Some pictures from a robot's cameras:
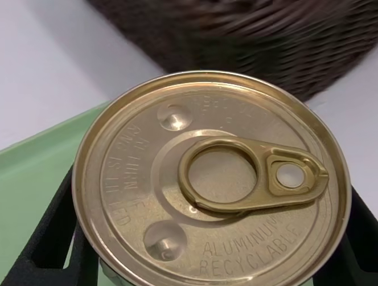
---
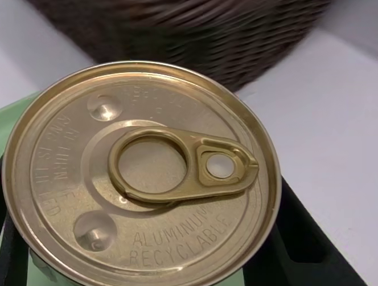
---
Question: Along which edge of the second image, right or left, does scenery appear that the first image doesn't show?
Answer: right

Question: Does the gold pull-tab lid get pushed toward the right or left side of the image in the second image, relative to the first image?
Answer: left

